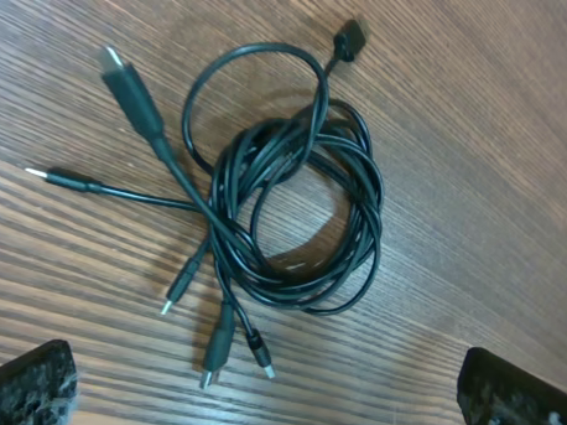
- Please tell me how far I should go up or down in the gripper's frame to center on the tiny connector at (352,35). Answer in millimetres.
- Up by 69 mm.
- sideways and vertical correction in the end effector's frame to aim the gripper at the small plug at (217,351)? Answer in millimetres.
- Left by 27 mm, then down by 77 mm.
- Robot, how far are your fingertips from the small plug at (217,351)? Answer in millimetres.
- 119 mm.
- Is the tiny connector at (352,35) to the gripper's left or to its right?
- Right.
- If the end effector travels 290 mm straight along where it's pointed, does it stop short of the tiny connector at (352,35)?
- No.
